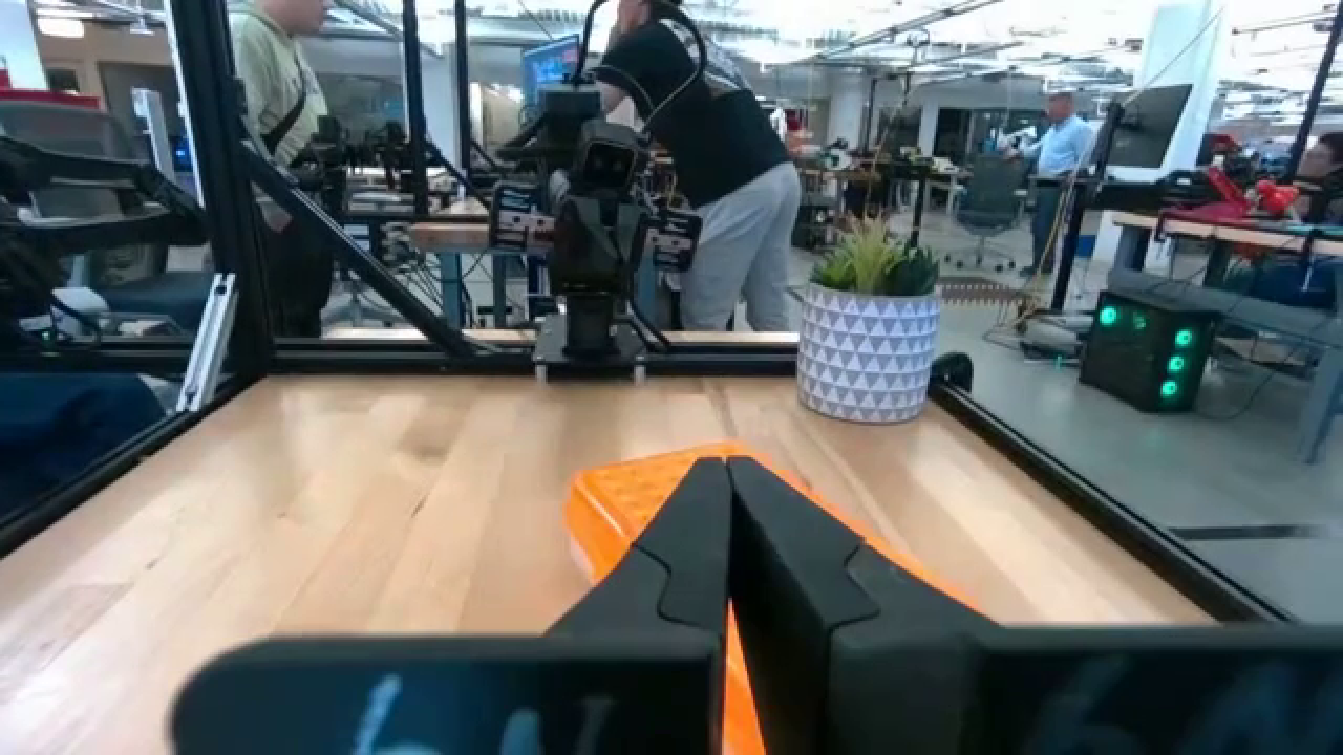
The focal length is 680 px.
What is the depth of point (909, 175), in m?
4.448
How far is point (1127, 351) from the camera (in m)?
2.881
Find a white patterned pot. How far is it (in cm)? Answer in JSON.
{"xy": [869, 334], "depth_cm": 61.3}
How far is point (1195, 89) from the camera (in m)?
3.093
